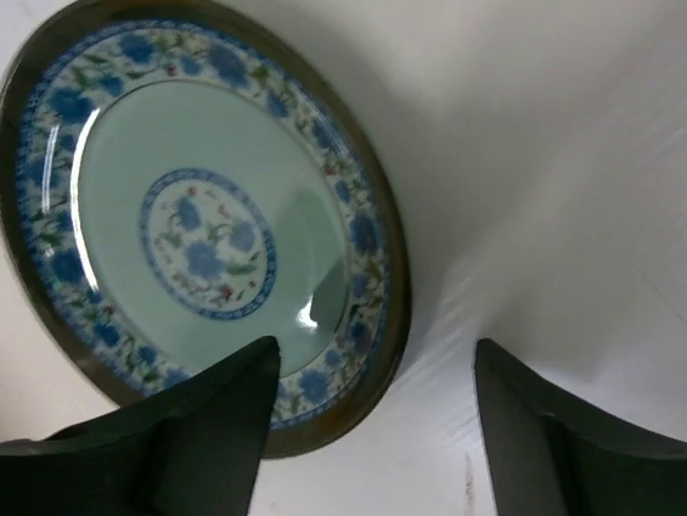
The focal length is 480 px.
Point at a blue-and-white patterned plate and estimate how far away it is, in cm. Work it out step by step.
Position in the image: (203, 213)
Opposite edges: (102, 26), (312, 420)
Apparent size = √((312 - 102)² + (420 - 26)²) = 446 px
Real size ≈ 13.6 cm
Distance = focal length × real size / apparent size = 480 × 13.6 / 446 = 14.6 cm
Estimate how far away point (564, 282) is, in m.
0.134
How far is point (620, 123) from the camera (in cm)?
11.5
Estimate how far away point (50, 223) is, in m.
0.170
